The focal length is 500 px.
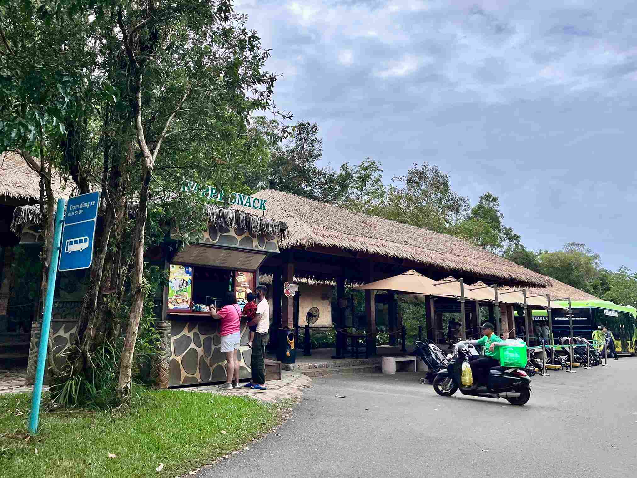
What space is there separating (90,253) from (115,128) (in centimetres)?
230

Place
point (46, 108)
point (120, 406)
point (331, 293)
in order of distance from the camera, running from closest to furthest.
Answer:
point (46, 108) < point (120, 406) < point (331, 293)

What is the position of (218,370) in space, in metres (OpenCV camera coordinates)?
(-1.61, 2.11, 8.08)

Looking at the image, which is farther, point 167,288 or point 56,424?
point 167,288

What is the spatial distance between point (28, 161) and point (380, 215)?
22.8 m

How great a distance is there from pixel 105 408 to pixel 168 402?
789 millimetres

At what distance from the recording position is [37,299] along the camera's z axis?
32.6 feet

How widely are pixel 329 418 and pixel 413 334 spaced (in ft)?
57.1

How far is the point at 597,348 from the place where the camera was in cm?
1873

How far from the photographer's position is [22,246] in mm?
9984

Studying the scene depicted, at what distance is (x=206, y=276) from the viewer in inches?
380

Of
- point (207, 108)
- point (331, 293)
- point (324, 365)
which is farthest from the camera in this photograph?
point (331, 293)

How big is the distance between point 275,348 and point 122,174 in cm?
841

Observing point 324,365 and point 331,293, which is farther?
point 331,293

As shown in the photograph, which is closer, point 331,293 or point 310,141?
point 331,293

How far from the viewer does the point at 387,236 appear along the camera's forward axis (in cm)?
1477

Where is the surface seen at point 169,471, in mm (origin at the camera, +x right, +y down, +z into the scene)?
(-1153, 1801, 3906)

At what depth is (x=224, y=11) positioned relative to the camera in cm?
616

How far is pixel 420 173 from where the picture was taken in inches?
1207

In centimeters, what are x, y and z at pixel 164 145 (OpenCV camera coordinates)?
(-202, -123, 661)

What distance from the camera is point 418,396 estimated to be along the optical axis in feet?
26.8

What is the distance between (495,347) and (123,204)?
5.84 meters

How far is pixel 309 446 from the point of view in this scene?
481 cm
